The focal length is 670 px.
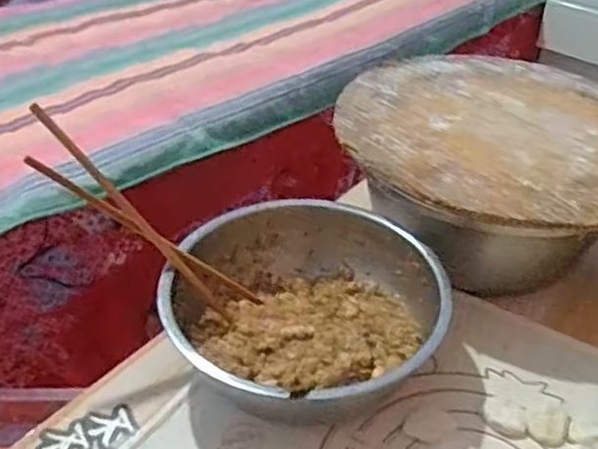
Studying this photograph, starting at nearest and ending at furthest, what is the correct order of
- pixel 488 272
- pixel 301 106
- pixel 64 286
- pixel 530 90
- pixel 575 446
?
pixel 575 446
pixel 488 272
pixel 530 90
pixel 64 286
pixel 301 106

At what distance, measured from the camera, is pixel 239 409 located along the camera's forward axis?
546 millimetres

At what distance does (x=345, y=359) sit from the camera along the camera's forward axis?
545 mm

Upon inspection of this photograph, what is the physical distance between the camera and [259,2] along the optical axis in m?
1.48

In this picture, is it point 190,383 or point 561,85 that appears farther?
point 561,85

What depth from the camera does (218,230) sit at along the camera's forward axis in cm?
61.1

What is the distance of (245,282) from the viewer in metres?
0.64

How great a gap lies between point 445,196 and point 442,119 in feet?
0.47

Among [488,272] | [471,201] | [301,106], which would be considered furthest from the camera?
[301,106]

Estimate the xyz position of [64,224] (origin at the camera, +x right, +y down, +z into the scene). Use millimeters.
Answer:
(-303, 0, 900)

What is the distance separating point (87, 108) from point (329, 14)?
59.4 centimetres

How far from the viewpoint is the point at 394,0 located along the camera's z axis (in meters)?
1.49

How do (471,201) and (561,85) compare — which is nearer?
(471,201)

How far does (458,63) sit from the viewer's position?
81.7cm

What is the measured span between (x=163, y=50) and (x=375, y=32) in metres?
0.45

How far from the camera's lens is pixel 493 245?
0.64m

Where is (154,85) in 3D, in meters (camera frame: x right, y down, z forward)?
(-0.233, -0.227, 1.105)

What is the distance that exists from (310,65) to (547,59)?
101.0cm

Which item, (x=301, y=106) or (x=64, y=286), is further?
(x=301, y=106)

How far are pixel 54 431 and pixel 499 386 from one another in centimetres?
35.4

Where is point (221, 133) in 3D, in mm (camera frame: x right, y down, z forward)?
(-118, -142, 1048)

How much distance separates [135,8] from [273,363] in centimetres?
103.7

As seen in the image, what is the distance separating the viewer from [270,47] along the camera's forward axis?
122.2 centimetres
